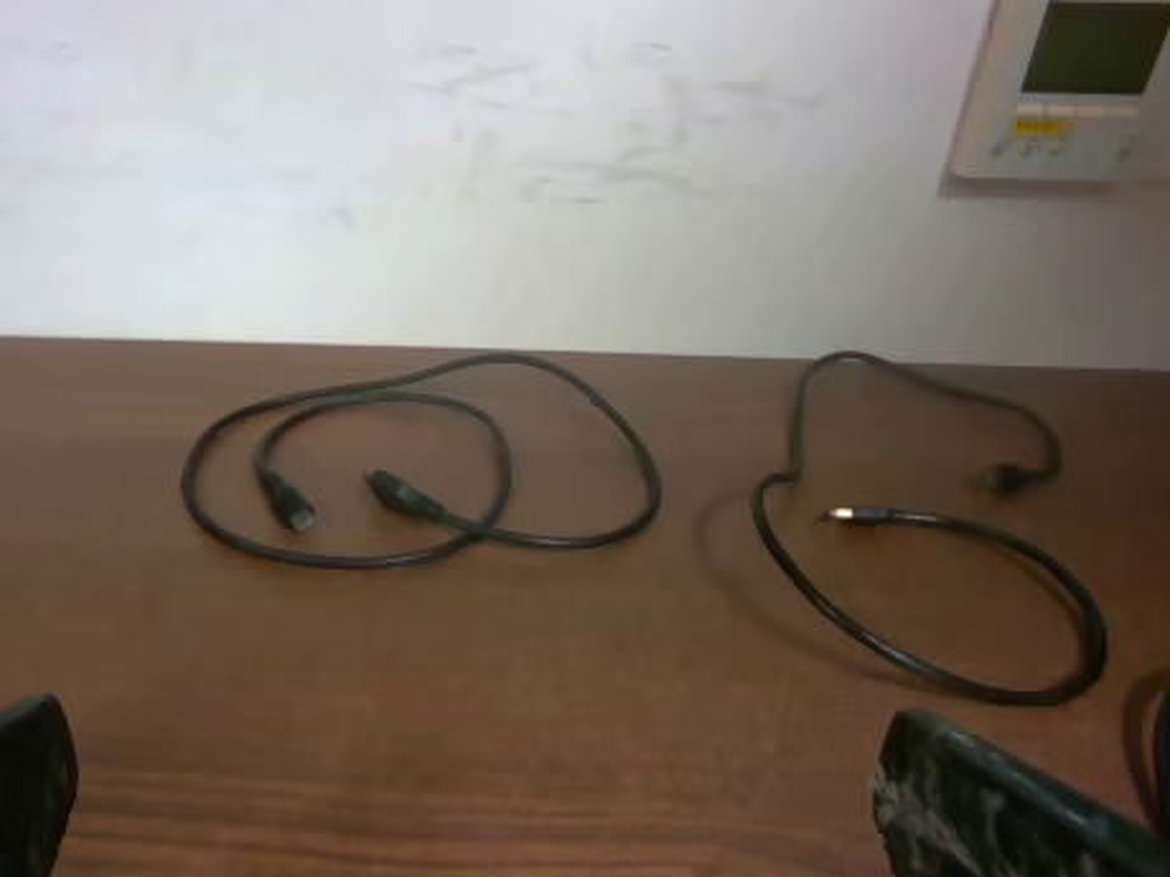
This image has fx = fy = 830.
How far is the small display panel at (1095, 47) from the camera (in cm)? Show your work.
Actual size ≈ 7.7 cm
Opposite edges: (1037, 46), (1161, 49)
Size in pixels = √((1161 − 1037)² + (49 − 46)²) = 124 px
Distance = focal length × actual size / size in pixels = 830 × 7.7 / 124 = 51.5 cm
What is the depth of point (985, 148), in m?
0.54
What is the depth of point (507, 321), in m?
0.62
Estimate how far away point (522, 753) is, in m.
0.30
